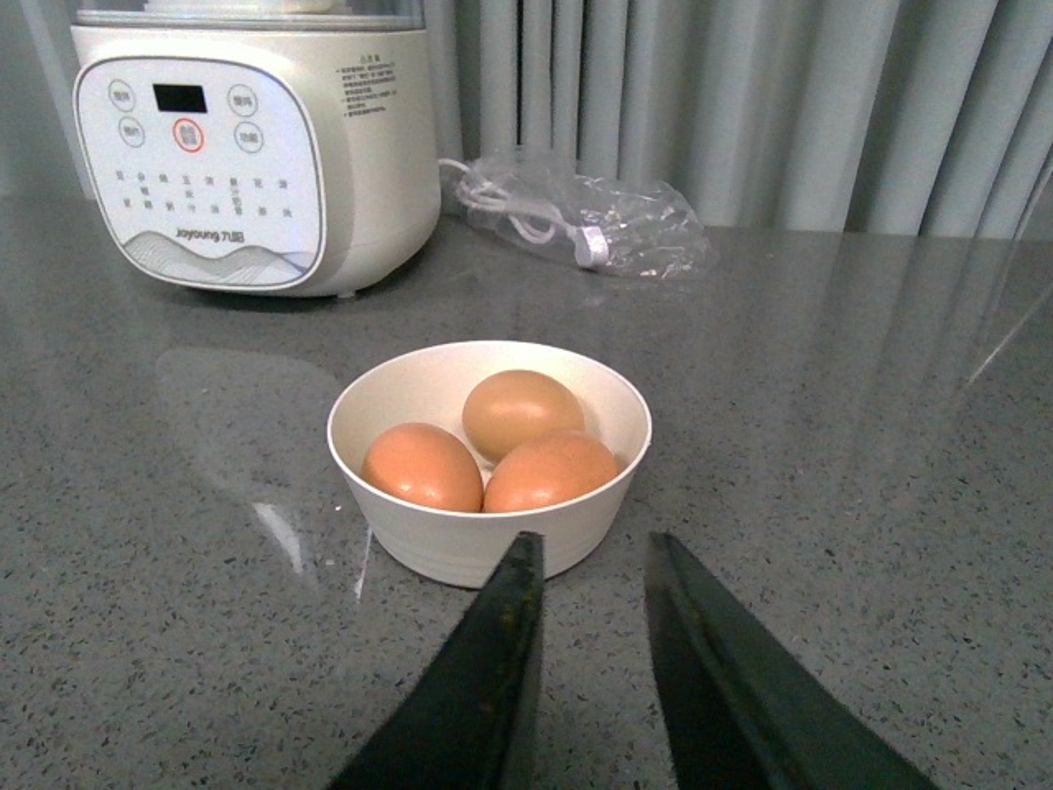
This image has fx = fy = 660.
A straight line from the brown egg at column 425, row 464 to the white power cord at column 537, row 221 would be 368mm long.
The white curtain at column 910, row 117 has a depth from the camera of 592mm.
